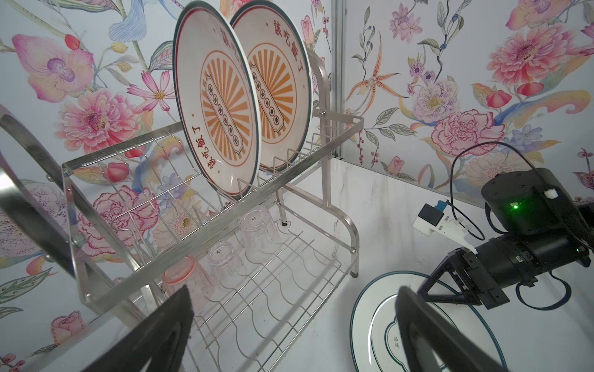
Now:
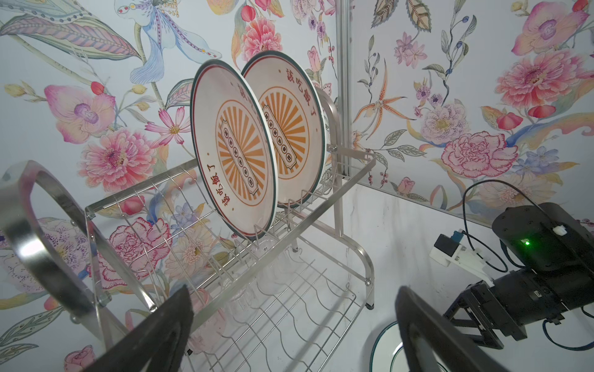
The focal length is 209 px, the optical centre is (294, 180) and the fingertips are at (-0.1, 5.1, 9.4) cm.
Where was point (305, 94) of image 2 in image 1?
[293, 47]
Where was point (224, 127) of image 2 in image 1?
[209, 83]
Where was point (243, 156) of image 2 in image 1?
[228, 113]
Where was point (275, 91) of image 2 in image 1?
[263, 49]
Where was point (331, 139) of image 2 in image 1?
[320, 104]
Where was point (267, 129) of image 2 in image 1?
[250, 78]
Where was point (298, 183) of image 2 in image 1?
[284, 145]
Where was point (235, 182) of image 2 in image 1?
[220, 143]
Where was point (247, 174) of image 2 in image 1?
[232, 133]
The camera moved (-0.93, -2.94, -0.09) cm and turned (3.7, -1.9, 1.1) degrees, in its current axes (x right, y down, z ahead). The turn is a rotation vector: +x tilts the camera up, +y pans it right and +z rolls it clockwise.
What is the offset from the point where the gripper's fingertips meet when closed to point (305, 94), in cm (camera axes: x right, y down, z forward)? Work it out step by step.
Match in image 1: (293, 47)
Lens distortion: small, but non-square pixels can throw off triangulation
Depth by eye ≈ 24.6 cm
Right of the camera ≈ 1.4 cm
Down from the camera ≈ -9.5 cm
From the fingertips = (right, down, depth) − fingertips = (1.4, -9.5, 24.6) − (-0.1, 5.1, 9.4) = (1.5, -14.6, 15.2) cm
Between the fingers? no
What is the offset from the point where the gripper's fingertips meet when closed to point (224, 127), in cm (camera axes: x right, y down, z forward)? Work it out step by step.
Match in image 1: (209, 83)
Lens distortion: small, but non-square pixels can throw off triangulation
Depth by eye ≈ 27.2 cm
Right of the camera ≈ -9.0 cm
Down from the camera ≈ -6.5 cm
From the fingertips = (right, down, depth) − fingertips = (-9.0, -6.5, 27.2) − (-0.1, 5.1, 9.4) = (-8.9, -11.6, 17.8) cm
Between the fingers? no
